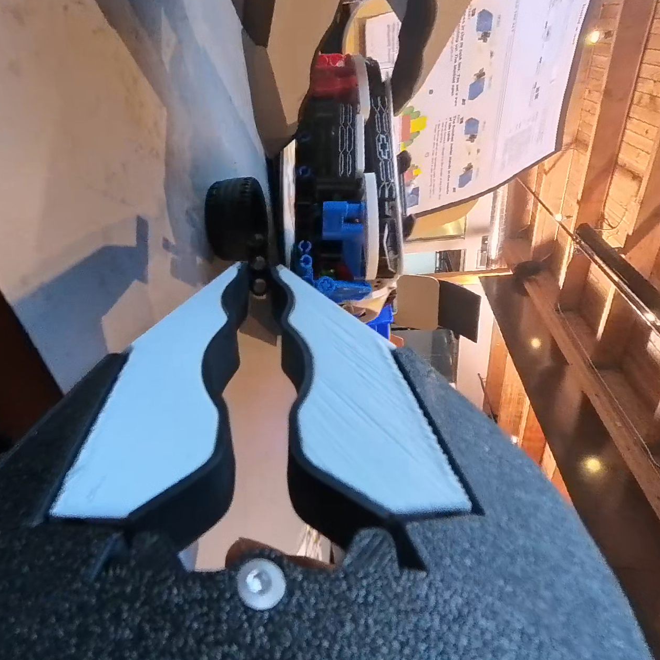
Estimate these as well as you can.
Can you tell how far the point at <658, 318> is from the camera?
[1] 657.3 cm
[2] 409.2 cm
[2]
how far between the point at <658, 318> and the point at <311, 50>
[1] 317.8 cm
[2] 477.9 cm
[2]
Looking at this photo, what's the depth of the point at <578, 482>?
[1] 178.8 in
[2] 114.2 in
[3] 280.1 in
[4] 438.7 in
[1]
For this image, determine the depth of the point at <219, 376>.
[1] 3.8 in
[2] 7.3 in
[1]
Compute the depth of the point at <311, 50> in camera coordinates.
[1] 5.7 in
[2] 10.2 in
[1]
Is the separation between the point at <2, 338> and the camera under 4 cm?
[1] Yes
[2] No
[2]
